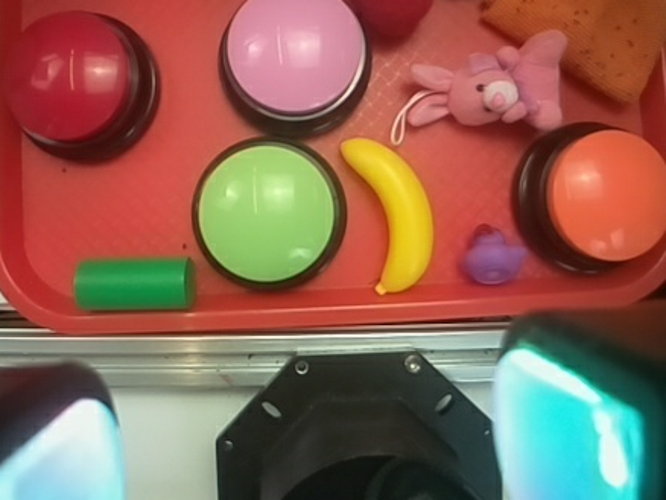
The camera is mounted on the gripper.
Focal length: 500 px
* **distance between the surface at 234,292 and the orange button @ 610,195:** 8.5 inches
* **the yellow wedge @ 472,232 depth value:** not in the image
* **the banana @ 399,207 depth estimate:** 10.9 inches
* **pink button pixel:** 294,50
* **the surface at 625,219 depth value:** 10.6 inches
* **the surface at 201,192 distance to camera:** 10.4 inches
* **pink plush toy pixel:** 499,88
